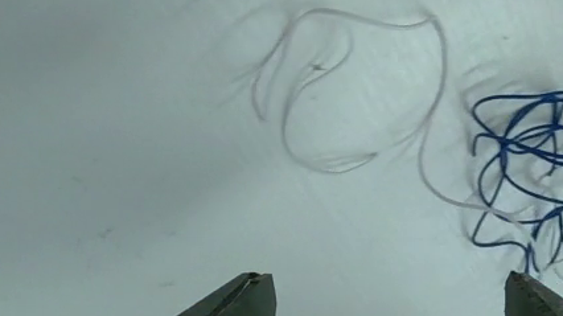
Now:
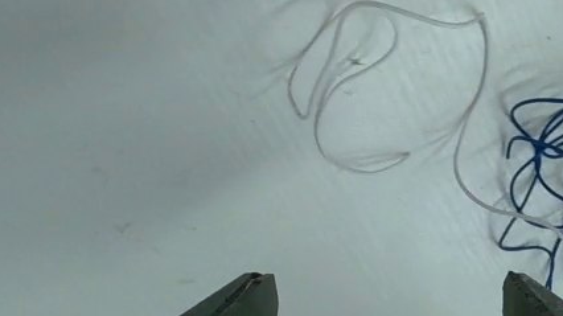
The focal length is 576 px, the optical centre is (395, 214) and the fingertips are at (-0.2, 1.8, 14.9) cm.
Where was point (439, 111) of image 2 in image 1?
[403, 112]
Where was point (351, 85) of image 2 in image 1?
[314, 90]
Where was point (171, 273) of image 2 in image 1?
[154, 277]
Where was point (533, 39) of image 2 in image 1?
[489, 39]
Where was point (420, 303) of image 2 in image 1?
[400, 302]
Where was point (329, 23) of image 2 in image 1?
[288, 31]
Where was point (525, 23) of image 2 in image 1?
[480, 24]
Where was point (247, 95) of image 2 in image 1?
[216, 103]
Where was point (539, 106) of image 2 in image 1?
[500, 103]
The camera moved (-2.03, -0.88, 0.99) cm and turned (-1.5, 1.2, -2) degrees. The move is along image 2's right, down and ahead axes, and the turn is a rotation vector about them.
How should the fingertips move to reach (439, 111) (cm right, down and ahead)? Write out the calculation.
Same point in image 1: (403, 112)
Lens distortion: small
Corrected for the turn = (403, 112) rotated by (1.5, -1.2, 2) degrees = (395, 97)
Parallax in x = 395 - 439 = -44 px
Pixels from centre = 395 - 395 = 0 px
Depth = (focal length × move right - pixels from centre × move ahead) / parallax = (576 × (-2.03) - 0 × 0.99) / (-44) = (-1169.28 - 0) / (-44) = -1169.28 / (-44) = 26.6 cm
Right of the camera = (x - centre x) × depth / focal length = (439 - 395) × 26.6 / 576 = 2.0 cm
Down from the camera = (y - centre y) × depth / focal length = (111 - 214) × 26.6 / 576 = -4.8 cm
From the fingertips = (right, down, depth) - fingertips = (2.0, -4.8, 26.6) - (-0.2, 1.8, 14.9) = (2.2, -6.6, 11.7) cm
Between the fingers? no
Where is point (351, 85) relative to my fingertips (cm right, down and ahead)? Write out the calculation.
Same point in image 1: (314, 90)
Lens distortion: small
Corrected for the turn = (314, 90) rotated by (1.5, -1.2, 2) degrees = (306, 71)
Parallax in x = 306 - 351 = -45 px
Pixels from centre = 306 - 395 = -89 px
Depth = (focal length × move right - pixels from centre × move ahead) / parallax = (576 × (-2.03) - (-89) × 0.99) / (-45) = (-1169.28 - (-88.11)) / (-45) = -1081.17 / (-45) = 24.0 cm
Right of the camera = (x - centre x) × depth / focal length = (351 - 395) × 24.0 / 576 = -1.8 cm
Down from the camera = (y - centre y) × depth / focal length = (85 - 214) × 24.0 / 576 = -5.4 cm
From the fingertips = (right, down, depth) - fingertips = (-1.8, -5.4, 24.0) - (-0.2, 1.8, 14.9) = (-1.6, -7.2, 9.1) cm
Between the fingers? no
